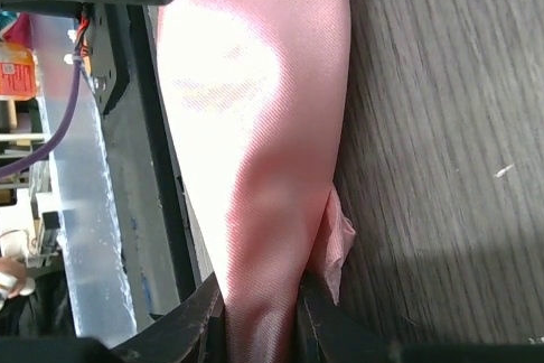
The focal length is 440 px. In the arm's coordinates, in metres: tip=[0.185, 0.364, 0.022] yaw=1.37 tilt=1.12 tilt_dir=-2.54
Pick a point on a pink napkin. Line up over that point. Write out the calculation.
Pink napkin: at (254, 38)
Spot straight below the gripper: (294, 272)
Offset right in the picture ≈ 0.023 m, ignoring height (the point only appears left of the landing spot because of the viewpoint)
Offset up in the picture ≈ 0.071 m
Picture right, in the arm's axes = (cos(yaw), sin(yaw)) = (cos(1.37), sin(1.37)) = (0.199, 0.980)
Picture up, in the arm's axes = (-sin(yaw), cos(yaw)) = (-0.980, 0.199)
Move = offset right * picture right + offset up * picture up = 0.023 * (0.199, 0.980) + 0.071 * (-0.980, 0.199) = (-0.065, 0.037) m
Target = tip + move = (0.185, 0.364) + (-0.065, 0.037) = (0.120, 0.401) m
Distance to move = sqrt((-0.065)^2 + 0.037^2) = 0.075 m
Lined up before moving (within 0.02 m)? 0.075 >= 0.02, so no
